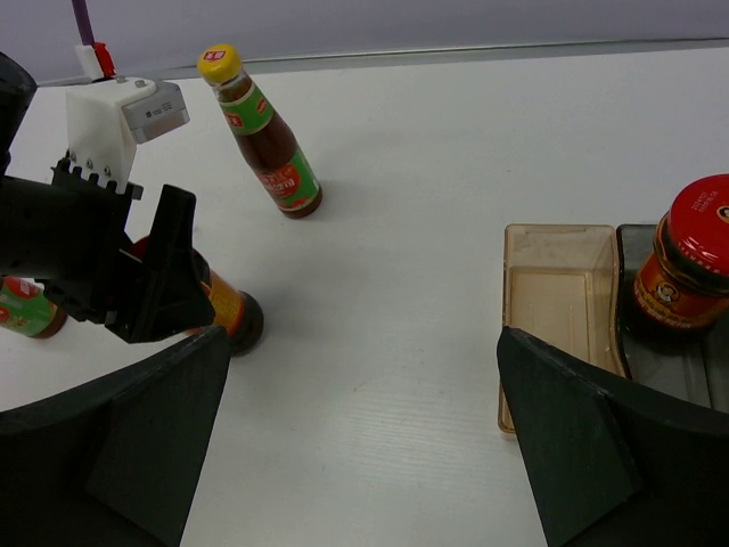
Q: depth from camera for the tray at (x=558, y=319)
Use m. Don't guess: give NOT_FOUND if it isn't shown.
A: 0.375 m
